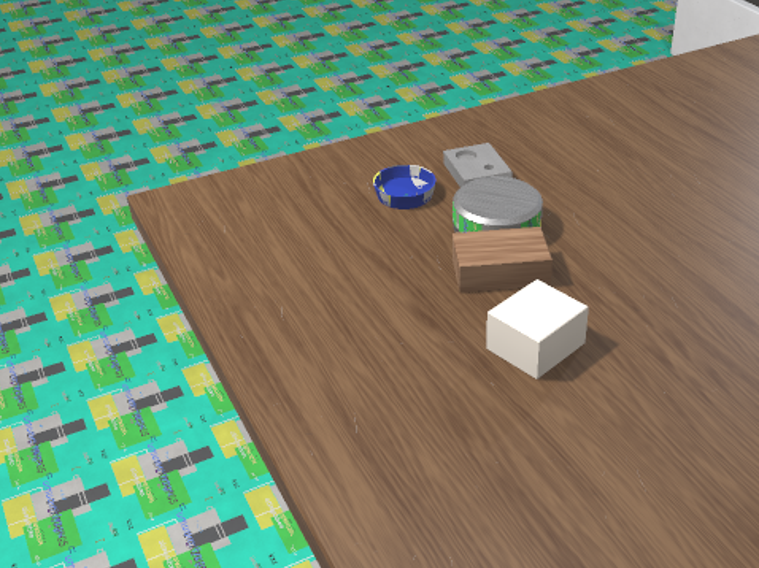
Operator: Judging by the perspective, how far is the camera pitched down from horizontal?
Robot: 37°
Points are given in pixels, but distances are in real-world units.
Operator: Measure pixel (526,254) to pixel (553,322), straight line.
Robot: 10.8cm
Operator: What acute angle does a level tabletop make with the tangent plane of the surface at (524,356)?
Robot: 90°
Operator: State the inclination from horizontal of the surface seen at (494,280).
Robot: 90°
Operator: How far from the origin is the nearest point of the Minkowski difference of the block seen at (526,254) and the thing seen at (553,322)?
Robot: 3.9cm
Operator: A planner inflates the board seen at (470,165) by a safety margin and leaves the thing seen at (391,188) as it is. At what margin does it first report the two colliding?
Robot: 2.6cm
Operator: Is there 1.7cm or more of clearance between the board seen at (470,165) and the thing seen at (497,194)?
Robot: Yes
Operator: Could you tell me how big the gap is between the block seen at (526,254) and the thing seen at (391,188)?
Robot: 9.2cm
